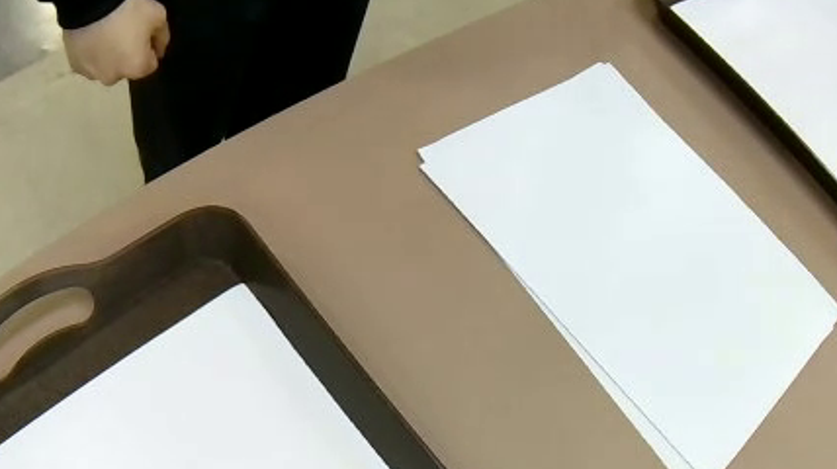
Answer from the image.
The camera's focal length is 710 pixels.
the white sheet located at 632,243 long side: 0.299 m
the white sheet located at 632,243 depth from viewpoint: 0.510 m
